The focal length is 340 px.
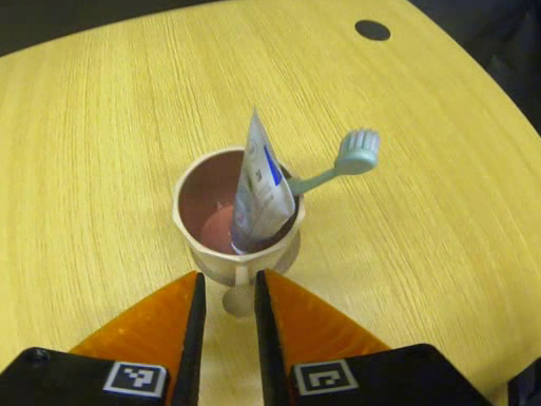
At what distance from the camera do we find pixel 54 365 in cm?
6.7

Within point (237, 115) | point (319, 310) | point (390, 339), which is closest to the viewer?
point (319, 310)

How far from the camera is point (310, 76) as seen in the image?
0.368m

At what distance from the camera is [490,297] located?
0.885 feet

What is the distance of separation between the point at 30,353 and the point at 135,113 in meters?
0.303

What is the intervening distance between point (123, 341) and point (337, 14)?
516 millimetres

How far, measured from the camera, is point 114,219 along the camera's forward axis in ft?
0.896

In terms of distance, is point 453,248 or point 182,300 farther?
point 453,248

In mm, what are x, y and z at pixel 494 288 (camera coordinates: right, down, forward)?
(223, 108, 274)

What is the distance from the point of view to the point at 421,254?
0.930 feet

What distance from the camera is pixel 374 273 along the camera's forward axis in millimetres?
274

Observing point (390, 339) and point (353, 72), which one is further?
point (353, 72)

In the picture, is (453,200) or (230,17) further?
(230,17)

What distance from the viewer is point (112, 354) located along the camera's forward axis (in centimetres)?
8.4

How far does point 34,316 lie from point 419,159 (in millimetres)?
406

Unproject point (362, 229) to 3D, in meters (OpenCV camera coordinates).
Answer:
(0.081, 0.028, 0.290)

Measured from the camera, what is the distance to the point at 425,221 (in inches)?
11.69

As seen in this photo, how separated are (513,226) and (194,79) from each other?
1.336 feet

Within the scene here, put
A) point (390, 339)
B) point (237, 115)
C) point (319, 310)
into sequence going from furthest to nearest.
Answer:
point (237, 115) > point (390, 339) > point (319, 310)

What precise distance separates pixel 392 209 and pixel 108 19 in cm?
44.3

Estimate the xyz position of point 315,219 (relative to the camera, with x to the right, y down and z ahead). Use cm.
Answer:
(3.9, 1.7, 29.0)

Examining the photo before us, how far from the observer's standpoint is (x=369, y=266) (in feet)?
0.906

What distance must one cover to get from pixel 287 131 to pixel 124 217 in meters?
0.182
